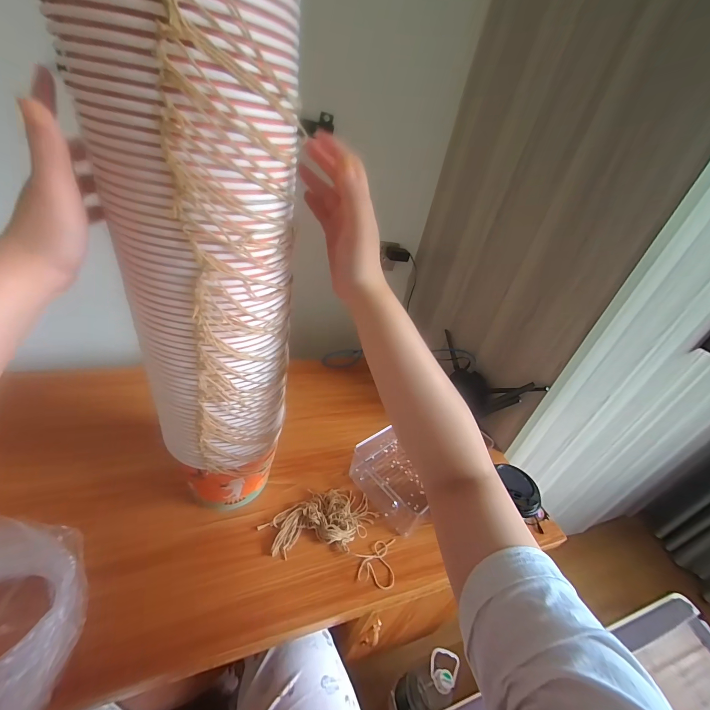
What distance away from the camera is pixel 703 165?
0.40 meters

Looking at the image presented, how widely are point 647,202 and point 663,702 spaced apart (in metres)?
0.55

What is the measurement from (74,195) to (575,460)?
1531mm

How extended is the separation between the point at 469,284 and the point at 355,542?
0.62m

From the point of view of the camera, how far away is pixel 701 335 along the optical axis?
2.158 ft

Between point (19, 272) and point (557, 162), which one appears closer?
point (19, 272)

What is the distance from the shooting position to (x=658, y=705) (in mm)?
199

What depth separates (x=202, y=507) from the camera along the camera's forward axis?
50.8cm

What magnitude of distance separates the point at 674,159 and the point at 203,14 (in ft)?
1.86

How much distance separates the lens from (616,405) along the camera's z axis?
2.548 ft

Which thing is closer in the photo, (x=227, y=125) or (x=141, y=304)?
(x=227, y=125)

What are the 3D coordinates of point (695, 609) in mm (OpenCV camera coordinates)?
(819, 613, 771)

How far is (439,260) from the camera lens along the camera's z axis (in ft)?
2.91

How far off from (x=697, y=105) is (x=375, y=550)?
73.9cm

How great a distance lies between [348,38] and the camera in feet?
2.05

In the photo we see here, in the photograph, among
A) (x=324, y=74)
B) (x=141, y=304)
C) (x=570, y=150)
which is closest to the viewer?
(x=141, y=304)

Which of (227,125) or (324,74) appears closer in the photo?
(227,125)

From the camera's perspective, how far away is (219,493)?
47.2 centimetres

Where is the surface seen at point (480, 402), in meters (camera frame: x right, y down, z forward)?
(0.281, 0.107, 0.717)

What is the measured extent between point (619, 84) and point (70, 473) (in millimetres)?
1088

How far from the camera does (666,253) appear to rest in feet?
1.57

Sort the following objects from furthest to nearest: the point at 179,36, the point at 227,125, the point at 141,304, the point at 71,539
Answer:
1. the point at 71,539
2. the point at 141,304
3. the point at 227,125
4. the point at 179,36

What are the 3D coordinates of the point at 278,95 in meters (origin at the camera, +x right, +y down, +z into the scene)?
(-0.056, -0.191, 0.236)
